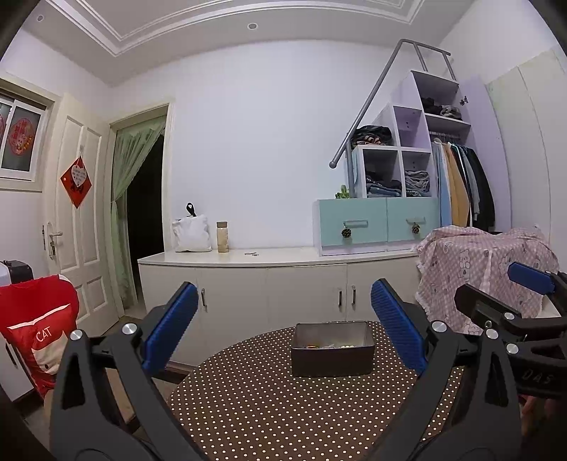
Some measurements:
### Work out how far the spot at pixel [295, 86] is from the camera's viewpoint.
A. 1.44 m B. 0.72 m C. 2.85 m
A.

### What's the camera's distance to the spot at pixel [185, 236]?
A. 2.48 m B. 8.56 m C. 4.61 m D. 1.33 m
D.

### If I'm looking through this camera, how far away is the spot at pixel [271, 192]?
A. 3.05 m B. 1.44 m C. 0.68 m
B.

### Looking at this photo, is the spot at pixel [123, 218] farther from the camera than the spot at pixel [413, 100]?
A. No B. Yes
B.

